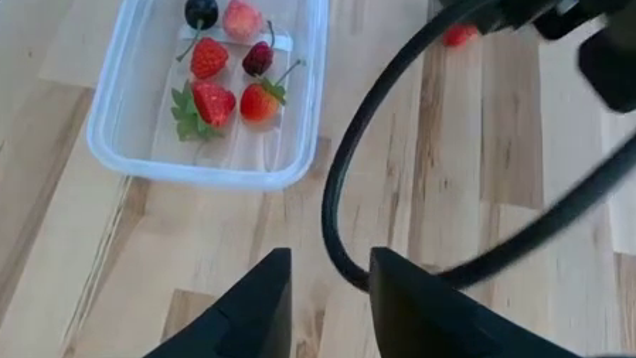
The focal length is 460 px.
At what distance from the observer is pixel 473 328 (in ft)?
0.22

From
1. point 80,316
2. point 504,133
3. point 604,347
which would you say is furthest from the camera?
point 504,133

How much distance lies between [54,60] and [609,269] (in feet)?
1.28

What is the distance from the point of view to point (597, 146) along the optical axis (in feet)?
1.08

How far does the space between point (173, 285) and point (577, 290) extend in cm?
24.6

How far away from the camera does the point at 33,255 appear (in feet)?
0.84

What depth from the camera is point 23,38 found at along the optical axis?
1.005 ft

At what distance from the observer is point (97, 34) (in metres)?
0.31

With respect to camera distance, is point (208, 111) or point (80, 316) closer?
point (80, 316)

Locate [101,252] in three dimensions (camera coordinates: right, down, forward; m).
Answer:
(-0.129, 0.044, 0.263)

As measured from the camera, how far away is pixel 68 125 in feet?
0.95

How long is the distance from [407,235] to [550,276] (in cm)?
9.2

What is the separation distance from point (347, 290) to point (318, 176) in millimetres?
74

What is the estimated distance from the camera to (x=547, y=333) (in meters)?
0.28

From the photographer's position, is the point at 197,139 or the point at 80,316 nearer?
the point at 80,316

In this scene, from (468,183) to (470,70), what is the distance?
0.09m

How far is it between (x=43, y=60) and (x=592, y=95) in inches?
15.31

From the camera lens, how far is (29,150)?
10.99 inches

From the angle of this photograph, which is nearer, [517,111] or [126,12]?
[126,12]

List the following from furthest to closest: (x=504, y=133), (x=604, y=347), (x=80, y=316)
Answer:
(x=504, y=133) > (x=604, y=347) > (x=80, y=316)

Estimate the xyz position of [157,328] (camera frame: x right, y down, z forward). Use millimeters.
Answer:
(-91, 85, 253)

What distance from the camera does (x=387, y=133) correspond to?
0.31m

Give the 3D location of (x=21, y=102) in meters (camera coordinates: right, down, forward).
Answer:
(-0.196, -0.050, 0.290)
